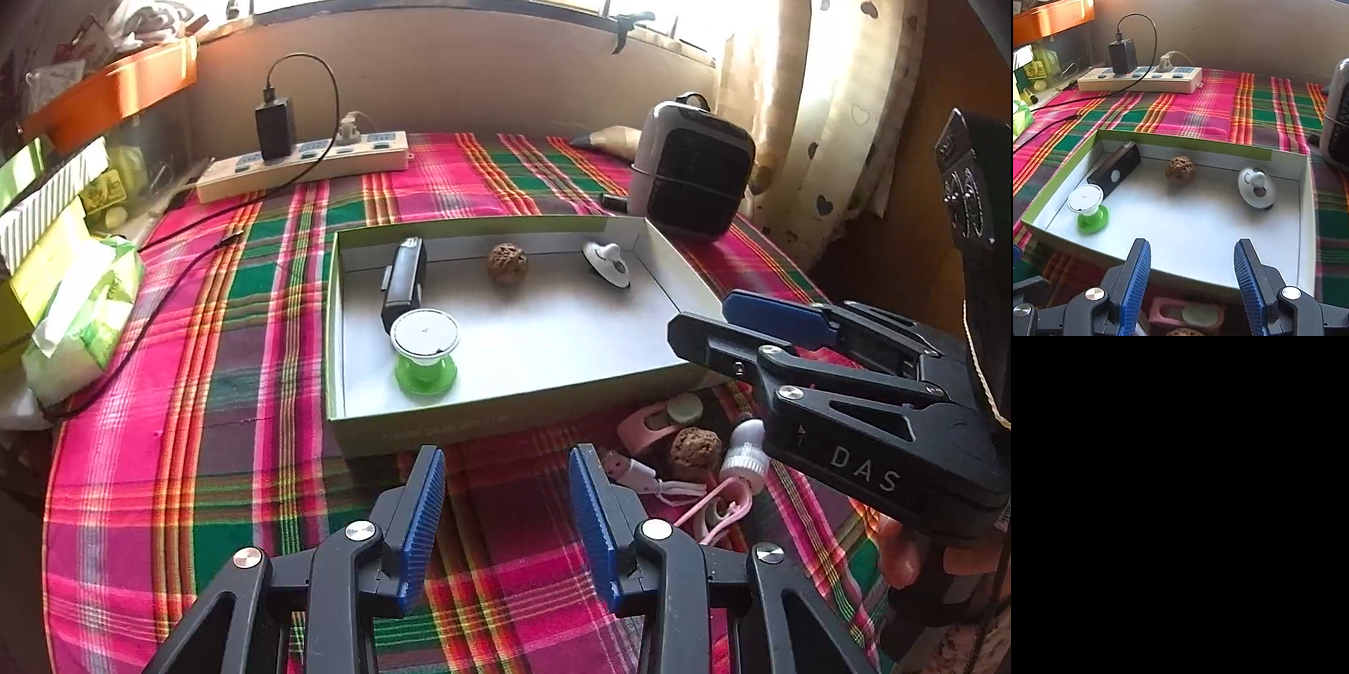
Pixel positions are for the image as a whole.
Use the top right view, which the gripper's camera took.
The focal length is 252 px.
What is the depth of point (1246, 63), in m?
0.528
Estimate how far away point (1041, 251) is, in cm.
20.0
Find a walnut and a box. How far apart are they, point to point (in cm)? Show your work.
Walnut: at (1180, 170), depth ≈ 23.8 cm
Box: at (1308, 235), depth ≈ 17.8 cm
Gap in the image plane ≈ 11.4 cm
Depth gap = 23.8 - 17.8 = 6.0 cm
Distance = √(gap in the image plane² + depth gap²) = √(11.4² + 6.0²) = 12.9 cm
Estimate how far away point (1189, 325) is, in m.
0.138
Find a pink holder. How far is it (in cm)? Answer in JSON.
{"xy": [1185, 313], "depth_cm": 14.3}
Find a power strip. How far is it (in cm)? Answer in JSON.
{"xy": [1164, 84], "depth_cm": 41.3}
